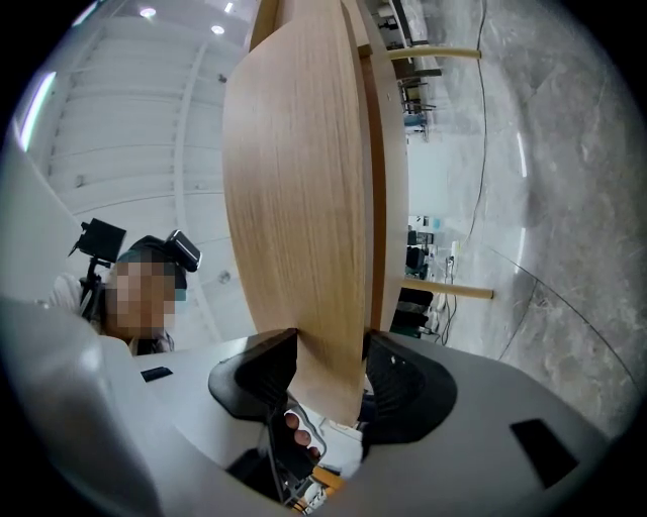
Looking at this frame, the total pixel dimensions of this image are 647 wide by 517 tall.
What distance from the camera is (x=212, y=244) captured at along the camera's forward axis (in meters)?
2.018

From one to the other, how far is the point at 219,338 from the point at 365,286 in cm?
313.1

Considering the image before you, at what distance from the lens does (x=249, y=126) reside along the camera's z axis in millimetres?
69

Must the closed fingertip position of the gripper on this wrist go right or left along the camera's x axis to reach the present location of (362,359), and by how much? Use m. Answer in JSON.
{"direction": "right", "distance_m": 0.027}

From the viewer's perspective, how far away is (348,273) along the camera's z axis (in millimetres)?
69

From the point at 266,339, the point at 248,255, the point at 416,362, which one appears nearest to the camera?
the point at 416,362

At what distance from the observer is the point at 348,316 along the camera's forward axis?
7.6 centimetres

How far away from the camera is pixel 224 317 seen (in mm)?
2243

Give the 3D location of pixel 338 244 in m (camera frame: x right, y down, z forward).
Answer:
(0.004, -0.006, 0.066)

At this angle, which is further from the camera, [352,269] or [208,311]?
[208,311]

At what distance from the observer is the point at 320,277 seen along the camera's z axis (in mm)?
76

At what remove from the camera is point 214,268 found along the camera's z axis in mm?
2075

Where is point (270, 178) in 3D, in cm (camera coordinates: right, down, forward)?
(-3.1, -4.2, 7.1)

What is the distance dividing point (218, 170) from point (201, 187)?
0.402 meters

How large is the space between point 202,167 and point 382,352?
112.10 inches

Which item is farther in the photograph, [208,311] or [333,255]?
[208,311]

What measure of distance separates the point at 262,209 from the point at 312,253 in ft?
0.131

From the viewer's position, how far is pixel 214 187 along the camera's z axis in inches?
74.88

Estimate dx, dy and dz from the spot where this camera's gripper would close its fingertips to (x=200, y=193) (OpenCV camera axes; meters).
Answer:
(-1.870, -1.007, 1.638)

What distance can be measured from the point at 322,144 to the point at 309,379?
6.12 inches

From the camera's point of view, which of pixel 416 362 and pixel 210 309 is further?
pixel 210 309

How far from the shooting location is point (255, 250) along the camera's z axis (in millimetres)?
92

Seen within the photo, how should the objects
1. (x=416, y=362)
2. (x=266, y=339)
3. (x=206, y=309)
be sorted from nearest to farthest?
(x=416, y=362)
(x=266, y=339)
(x=206, y=309)

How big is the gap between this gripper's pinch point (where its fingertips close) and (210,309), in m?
2.798

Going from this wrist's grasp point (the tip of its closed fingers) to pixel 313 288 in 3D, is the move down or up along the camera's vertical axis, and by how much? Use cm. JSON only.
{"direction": "up", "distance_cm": 3.7}

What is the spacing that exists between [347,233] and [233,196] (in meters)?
0.083

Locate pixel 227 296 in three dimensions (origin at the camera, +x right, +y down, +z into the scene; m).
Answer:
(-1.725, 0.646, 2.290)
